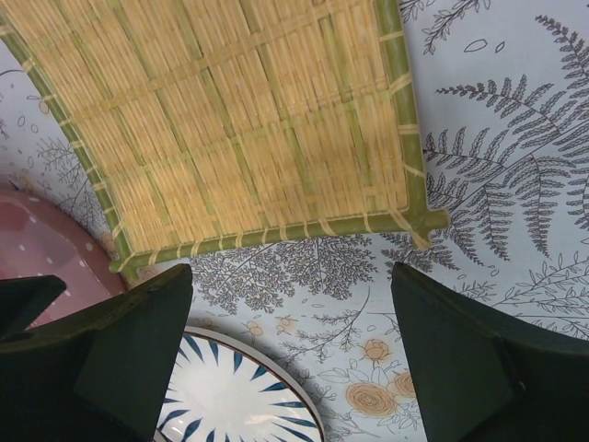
### remaining end effector advance to the plate seen at (230, 395)? Answer in m.
about 0.010 metres

### Is the plate seen at (230, 395) on the left or right of the gripper as seen in the photo?
left

